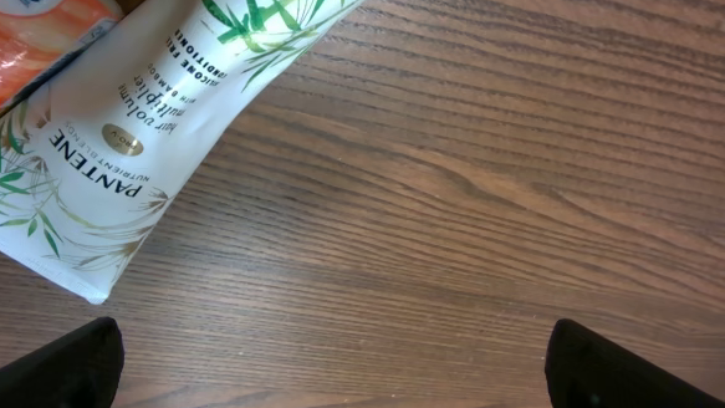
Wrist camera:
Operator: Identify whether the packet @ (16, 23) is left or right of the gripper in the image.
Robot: left
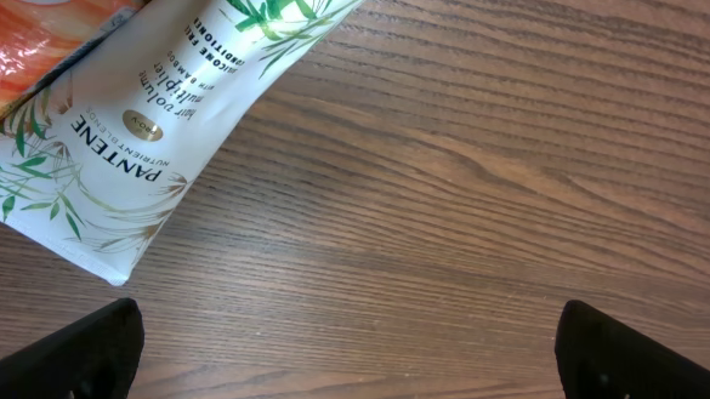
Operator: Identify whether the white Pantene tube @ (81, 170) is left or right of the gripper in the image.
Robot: left
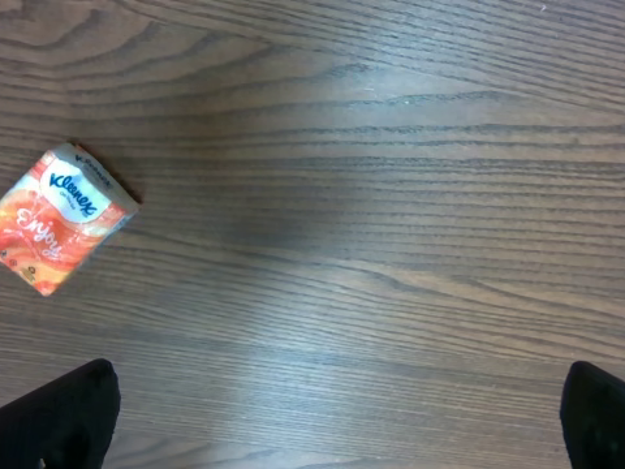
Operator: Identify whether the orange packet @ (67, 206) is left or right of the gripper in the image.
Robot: left
